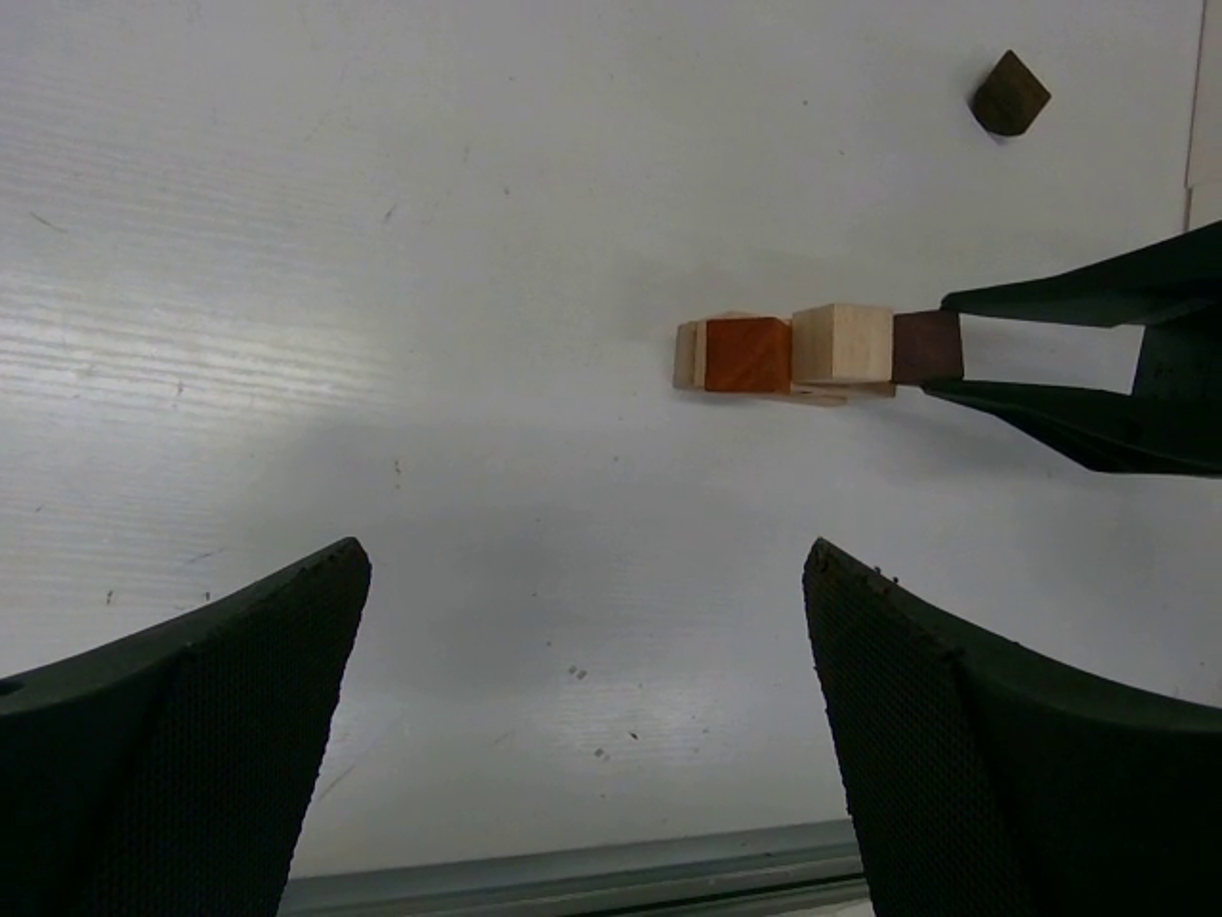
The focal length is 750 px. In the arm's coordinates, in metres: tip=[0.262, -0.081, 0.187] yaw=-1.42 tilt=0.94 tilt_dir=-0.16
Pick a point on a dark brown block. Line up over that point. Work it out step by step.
Dark brown block: at (1012, 96)
Spot straight below the gripper: (435, 500)
Gap right in the image: about 0.297 m
Gap up in the image: about 0.213 m
Image right, in the arm's axes = (cos(yaw), sin(yaw)) = (cos(-1.42), sin(-1.42)) = (0.150, -0.989)
Image up, in the arm's axes = (-sin(yaw), cos(yaw)) = (0.989, 0.150)
Move = gap right * image right + gap up * image up = 0.297 * (0.150, -0.989) + 0.213 * (0.989, 0.150) = (0.255, -0.262) m
Goal = tip + move = (0.262, -0.081) + (0.255, -0.262) = (0.517, -0.343) m
Length of the move = sqrt(0.255^2 + (-0.262)^2) = 0.366 m
Lined up to begin with (within 0.02 m)? 0.366 >= 0.02, so no
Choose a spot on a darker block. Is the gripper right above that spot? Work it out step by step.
Darker block: at (749, 352)
Spot straight below the gripper: (435, 500)
Gap right in the image: about 0.112 m
Gap up in the image: about 0.061 m
Image right, in the arm's axes = (cos(yaw), sin(yaw)) = (cos(-1.42), sin(-1.42)) = (0.150, -0.989)
Image up, in the arm's axes = (-sin(yaw), cos(yaw)) = (0.989, 0.150)
Move = gap right * image right + gap up * image up = 0.112 * (0.150, -0.989) + 0.061 * (0.989, 0.150) = (0.077, -0.102) m
Goal = tip + move = (0.262, -0.081) + (0.077, -0.102) = (0.339, -0.183) m
Length of the move = sqrt(0.077^2 + (-0.102)^2) = 0.128 m
Lined up (within 0.02 m)? 0.128 >= 0.02, so no
